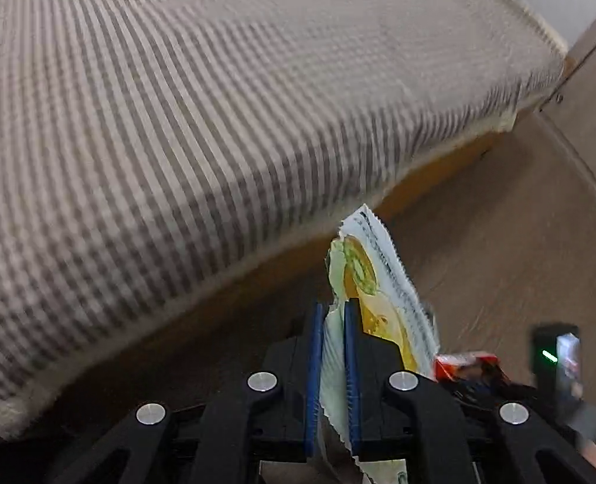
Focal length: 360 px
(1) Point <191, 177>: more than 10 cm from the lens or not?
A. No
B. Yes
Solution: B
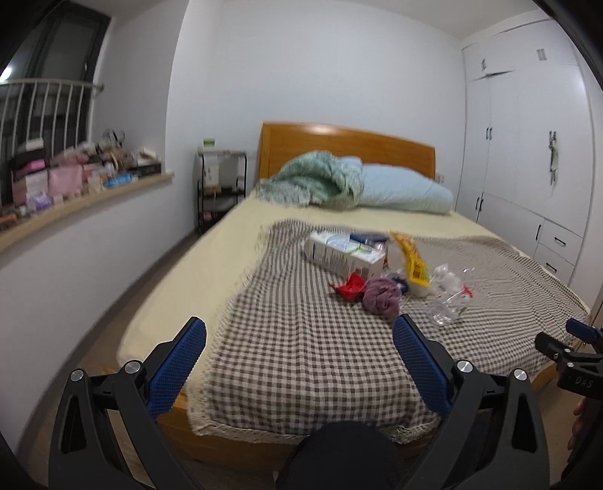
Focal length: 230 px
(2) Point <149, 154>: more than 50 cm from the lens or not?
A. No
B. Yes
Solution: B
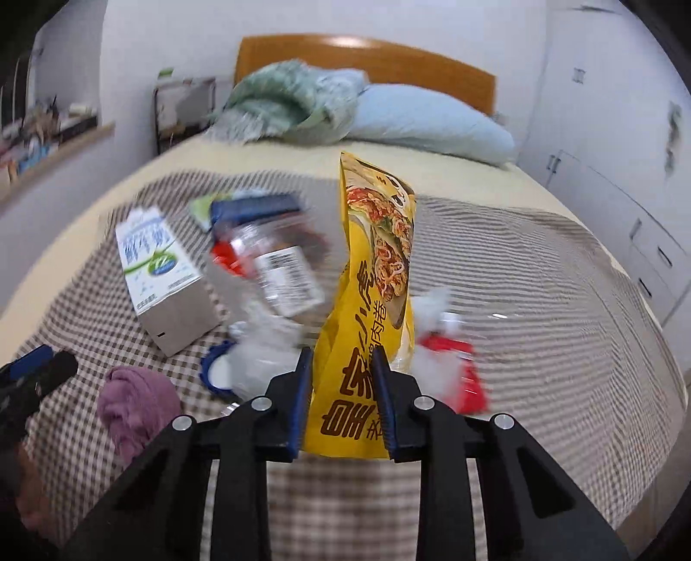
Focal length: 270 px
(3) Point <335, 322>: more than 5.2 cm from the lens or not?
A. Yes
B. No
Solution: A
